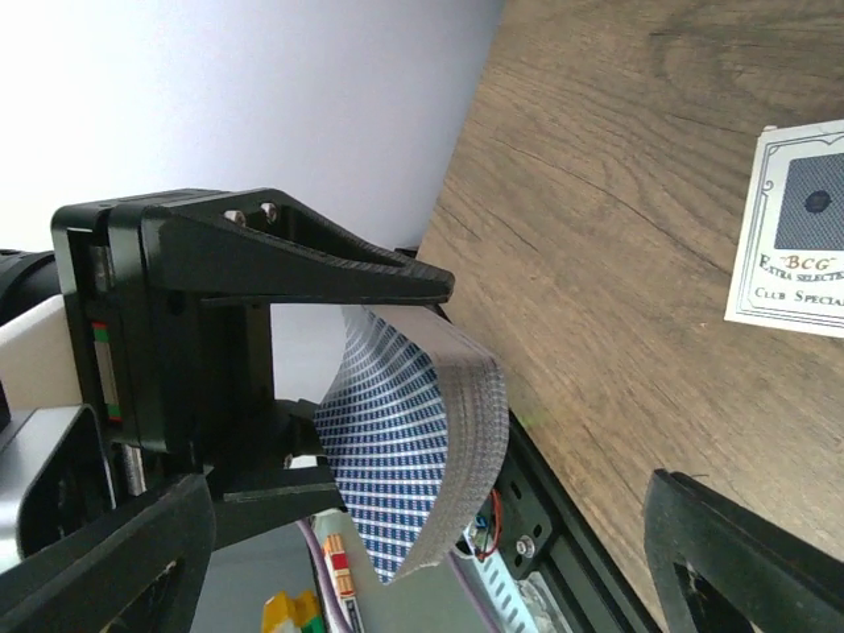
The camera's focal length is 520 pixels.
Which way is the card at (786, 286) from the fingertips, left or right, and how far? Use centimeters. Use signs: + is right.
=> +15.8
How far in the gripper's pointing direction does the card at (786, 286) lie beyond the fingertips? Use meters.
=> 0.139
